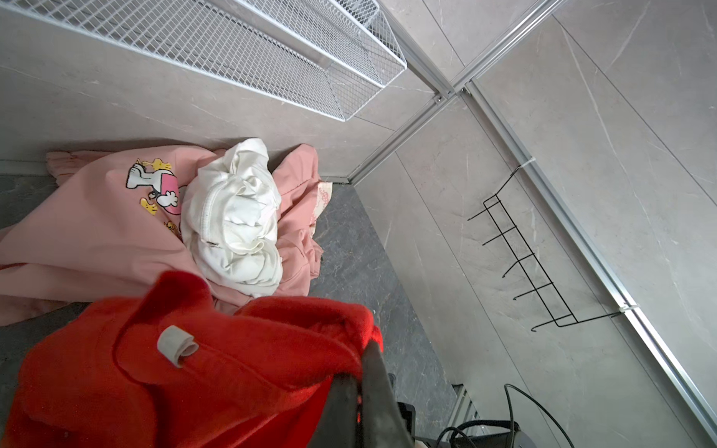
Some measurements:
Q1. Is it pixel [220, 277] or pixel [321, 130] that's closer to the camera?
A. pixel [220, 277]
B. pixel [321, 130]
A1. A.

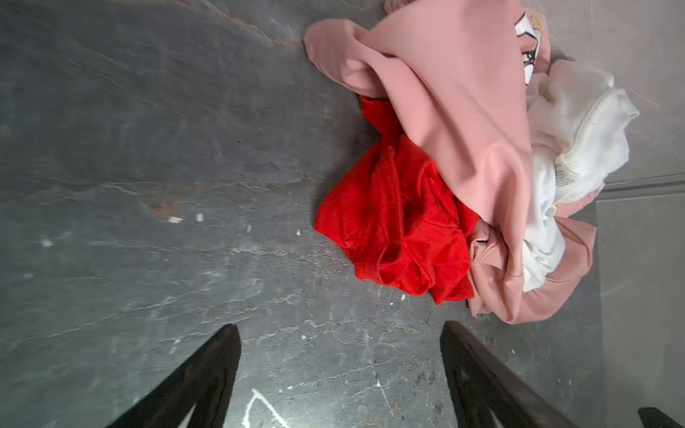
Q2. Is it pixel [140, 265] or pixel [501, 246] that's closer to the camera?
A. pixel [501, 246]
B. pixel [140, 265]
A2. B.

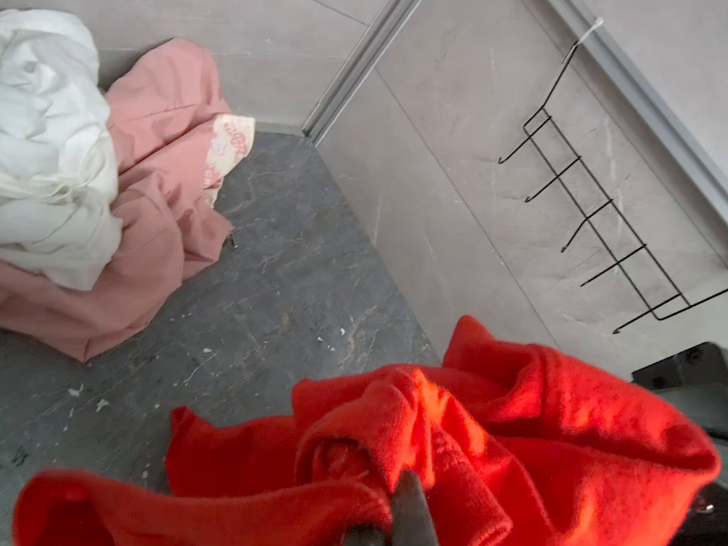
Q3. Is it pixel [561, 385] or pixel [266, 278] that's closer to the camera?
A. pixel [266, 278]
B. pixel [561, 385]
A3. B.

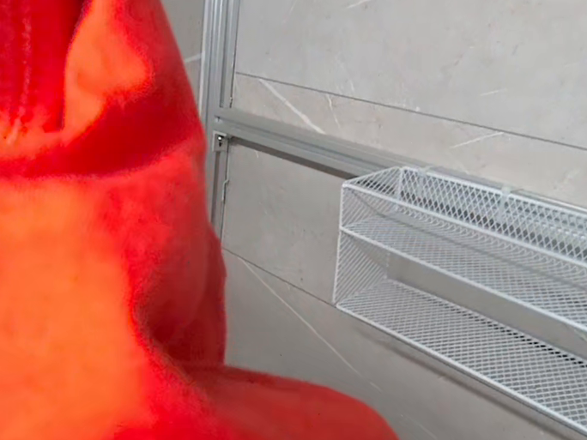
Q4. Is it pixel [583, 127] or pixel [358, 37] that's closer to the camera?
A. pixel [583, 127]
B. pixel [358, 37]
A4. A.

